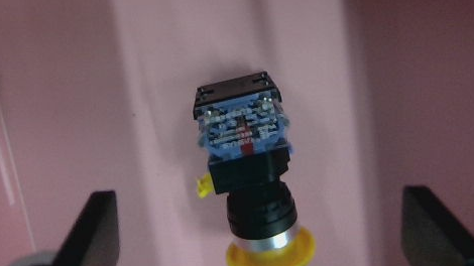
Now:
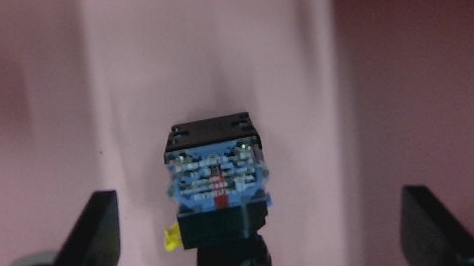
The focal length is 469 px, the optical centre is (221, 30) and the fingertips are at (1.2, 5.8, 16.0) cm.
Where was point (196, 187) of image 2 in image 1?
[224, 137]
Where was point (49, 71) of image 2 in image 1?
[83, 42]
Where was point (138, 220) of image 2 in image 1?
[170, 176]
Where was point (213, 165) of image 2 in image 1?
[238, 117]
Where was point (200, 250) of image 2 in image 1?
[230, 194]
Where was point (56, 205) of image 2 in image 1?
[95, 164]
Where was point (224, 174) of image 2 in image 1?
[249, 124]
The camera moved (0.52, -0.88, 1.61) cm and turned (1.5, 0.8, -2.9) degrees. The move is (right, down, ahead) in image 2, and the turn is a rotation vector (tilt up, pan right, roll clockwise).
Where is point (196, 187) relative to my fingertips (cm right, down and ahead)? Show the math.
In image 1: (224, 137)
Lens distortion: small
Corrected for the turn = (224, 137) rotated by (-1.5, -0.8, 2.9) degrees = (212, 150)
Shift in y = 150 − 187 = -37 px
Pixels from centre = 150 − 30 = 120 px
Depth = (focal length × move down − pixels from centre × move ahead) / shift = (469 × (-0.88) − 120 × 1.61) / (-37) = (-412.72 − 193.2) / (-37) = -605.92 / (-37) = 16.4 cm
Right of the camera = (x − centre x) × depth / focal length = (196 − 221) × 16.4 / 469 = -0.9 cm
Down from the camera = (y − centre y) × depth / focal length = (187 − 30) × 16.4 / 469 = 5.5 cm
Offset = (right, down, depth) − fingertips = (-0.9, 5.5, 16.4) − (1.2, 5.8, 16.0) = (-2.1, -0.3, 0.4) cm
Between the fingers? maybe
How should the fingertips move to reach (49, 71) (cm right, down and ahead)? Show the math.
In image 1: (83, 42)
Lens distortion: small
Corrected for the turn = (83, 42) rotated by (-1.5, -0.8, 2.9) degrees = (75, 47)
Shift in x = 75 − 49 = 26 px
Pixels from centre = 75 − 221 = -146 px
Depth = (focal length × move right − pixels from centre × move ahead) / shift = (469 × 0.52 − (-146) × 1.61) / 26 = (243.88 − (-235.06)) / 26 = 478.94 / 26 = 18.4 cm
Right of the camera = (x − centre x) × depth / focal length = (49 − 221) × 18.4 / 469 = -6.7 cm
Down from the camera = (y − centre y) × depth / focal length = (71 − 30) × 18.4 / 469 = 1.6 cm
Offset = (right, down, depth) − fingertips = (-6.7, 1.6, 18.4) − (1.2, 5.8, 16.0) = (-7.9, -4.2, 2.4) cm
Between the fingers? no
